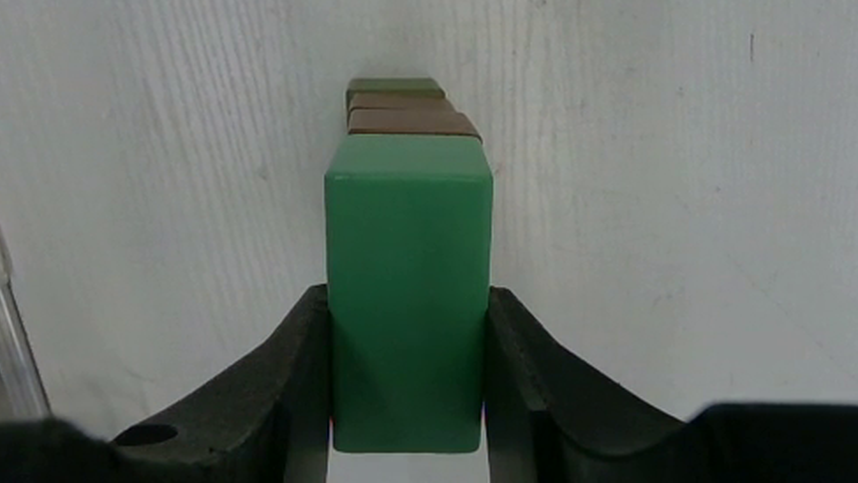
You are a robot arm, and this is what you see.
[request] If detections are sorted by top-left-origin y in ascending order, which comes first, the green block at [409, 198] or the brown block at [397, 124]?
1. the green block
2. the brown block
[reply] 2
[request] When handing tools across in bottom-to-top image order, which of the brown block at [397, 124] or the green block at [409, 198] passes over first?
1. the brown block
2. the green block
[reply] 2
